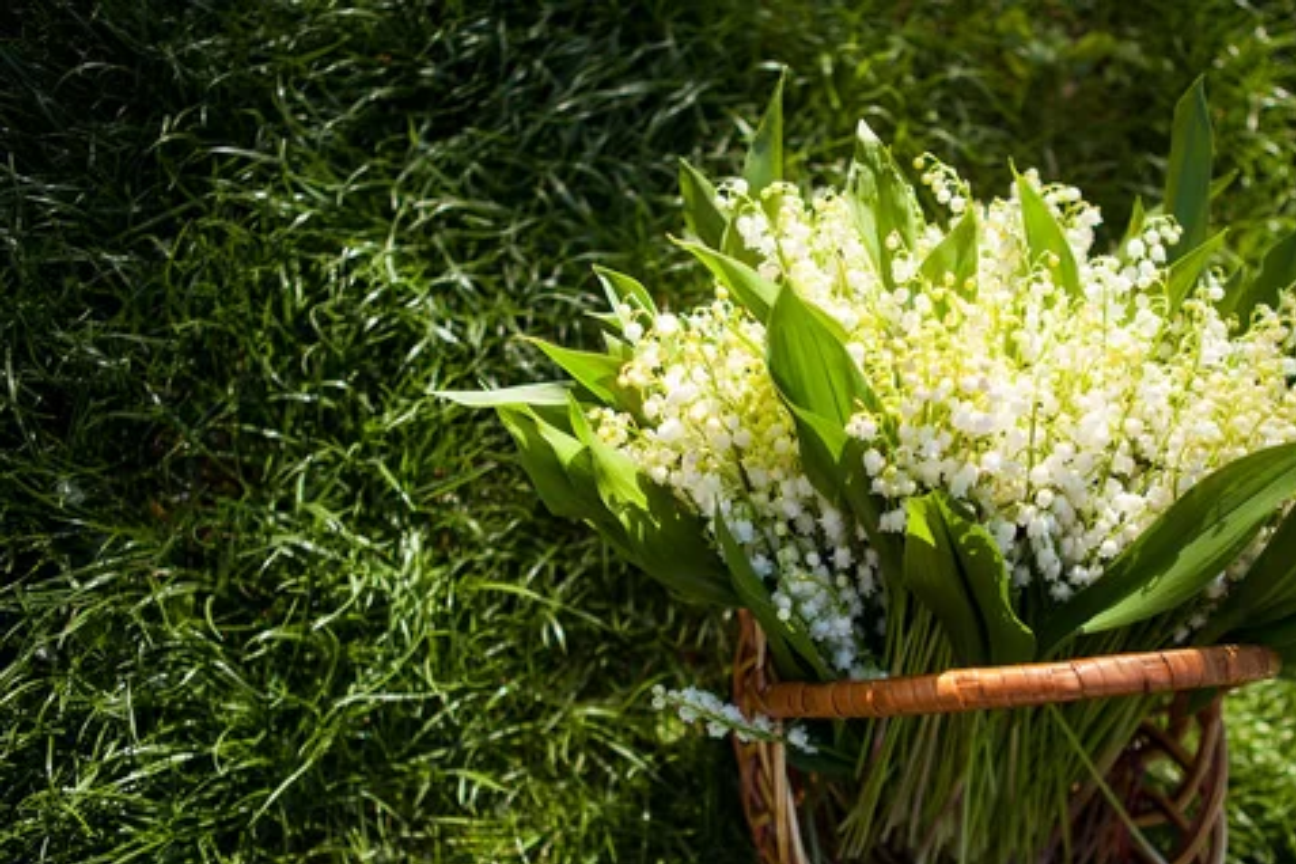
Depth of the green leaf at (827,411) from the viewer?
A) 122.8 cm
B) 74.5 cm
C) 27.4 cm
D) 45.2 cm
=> B
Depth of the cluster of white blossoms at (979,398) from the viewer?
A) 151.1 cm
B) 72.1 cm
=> B
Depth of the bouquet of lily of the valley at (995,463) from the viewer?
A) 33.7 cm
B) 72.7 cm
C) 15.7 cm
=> B
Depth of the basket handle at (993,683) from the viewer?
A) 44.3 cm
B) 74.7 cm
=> B
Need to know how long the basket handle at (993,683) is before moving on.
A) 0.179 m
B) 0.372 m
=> A
